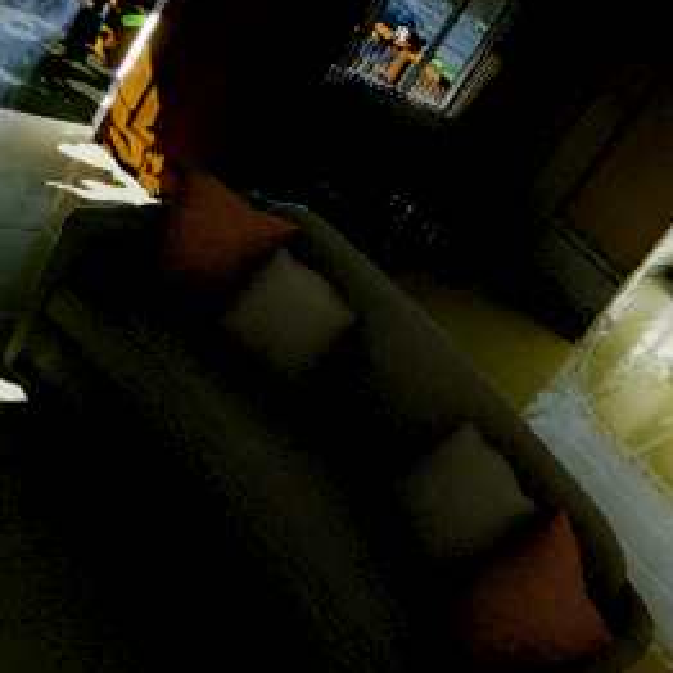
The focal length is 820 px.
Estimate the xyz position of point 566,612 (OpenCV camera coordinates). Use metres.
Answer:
(0.61, 0.70, 2.10)

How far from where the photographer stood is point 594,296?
6197 mm

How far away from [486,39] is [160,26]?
2.80 m

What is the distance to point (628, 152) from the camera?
5.97 m

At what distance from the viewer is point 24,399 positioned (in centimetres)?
296

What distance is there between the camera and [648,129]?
5.85m

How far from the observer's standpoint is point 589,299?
6226 millimetres

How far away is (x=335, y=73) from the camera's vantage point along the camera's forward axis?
17.7 ft

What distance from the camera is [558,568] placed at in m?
2.20

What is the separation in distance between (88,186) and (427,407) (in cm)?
238

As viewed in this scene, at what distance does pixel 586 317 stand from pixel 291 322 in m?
4.09

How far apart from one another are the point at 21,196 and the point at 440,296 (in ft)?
8.78

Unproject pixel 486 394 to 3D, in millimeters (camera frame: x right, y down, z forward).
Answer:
(502, 176, 2619)

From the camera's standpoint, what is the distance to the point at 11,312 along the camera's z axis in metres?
3.27

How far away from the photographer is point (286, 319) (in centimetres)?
275

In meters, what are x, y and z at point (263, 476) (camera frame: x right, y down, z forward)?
(-0.17, 0.38, 2.45)
